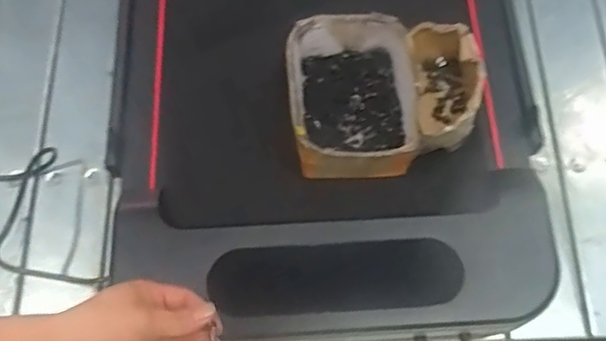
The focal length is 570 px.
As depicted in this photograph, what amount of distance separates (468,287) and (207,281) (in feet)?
0.904

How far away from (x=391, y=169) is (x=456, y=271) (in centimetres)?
13.9

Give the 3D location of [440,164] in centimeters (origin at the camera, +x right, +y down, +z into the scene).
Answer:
(16.9, -0.7, 69.2)

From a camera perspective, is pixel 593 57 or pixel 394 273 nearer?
pixel 394 273

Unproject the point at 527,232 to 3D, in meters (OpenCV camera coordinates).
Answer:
(0.240, 0.067, 0.595)

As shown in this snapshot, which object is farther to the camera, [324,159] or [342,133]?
[342,133]

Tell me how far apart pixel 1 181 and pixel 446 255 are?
0.590m

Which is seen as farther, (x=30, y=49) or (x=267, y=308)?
(x=30, y=49)

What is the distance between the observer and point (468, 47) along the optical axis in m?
0.683

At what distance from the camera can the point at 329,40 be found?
0.736 m

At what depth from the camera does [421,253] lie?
24.00 inches

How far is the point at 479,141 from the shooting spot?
677 millimetres

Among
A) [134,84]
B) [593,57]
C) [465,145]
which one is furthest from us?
[593,57]

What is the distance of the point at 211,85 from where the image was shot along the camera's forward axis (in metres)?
0.744

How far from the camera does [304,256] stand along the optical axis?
61.4 centimetres

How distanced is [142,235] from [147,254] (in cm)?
2.7

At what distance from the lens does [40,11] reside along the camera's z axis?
0.914 metres

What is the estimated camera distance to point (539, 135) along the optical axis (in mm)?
713

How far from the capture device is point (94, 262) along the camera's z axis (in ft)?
2.399

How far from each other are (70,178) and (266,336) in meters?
0.376

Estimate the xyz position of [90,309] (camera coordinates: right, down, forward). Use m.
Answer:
(-0.170, 0.112, 0.457)

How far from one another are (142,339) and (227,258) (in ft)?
0.523

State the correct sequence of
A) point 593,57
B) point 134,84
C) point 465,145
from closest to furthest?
point 465,145
point 134,84
point 593,57
